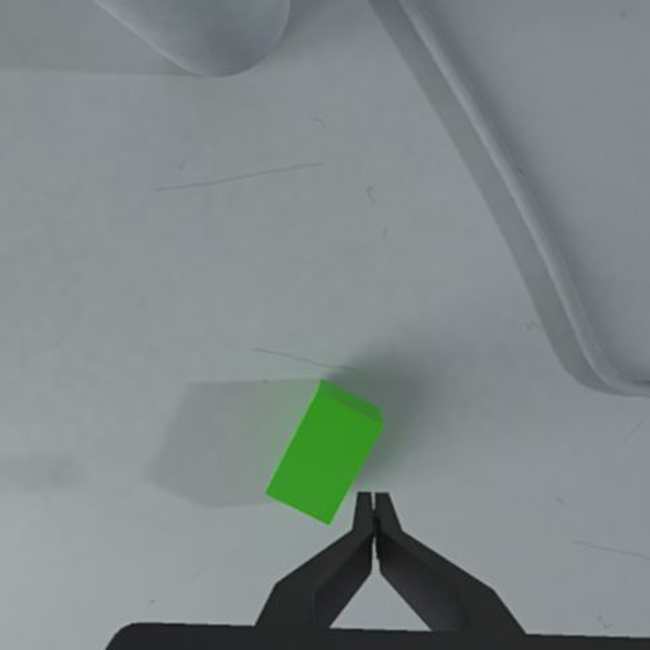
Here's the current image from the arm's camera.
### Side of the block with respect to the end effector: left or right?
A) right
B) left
B

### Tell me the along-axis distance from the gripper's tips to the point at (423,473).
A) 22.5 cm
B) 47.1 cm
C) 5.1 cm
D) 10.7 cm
C

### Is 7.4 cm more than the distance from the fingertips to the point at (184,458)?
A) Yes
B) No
B

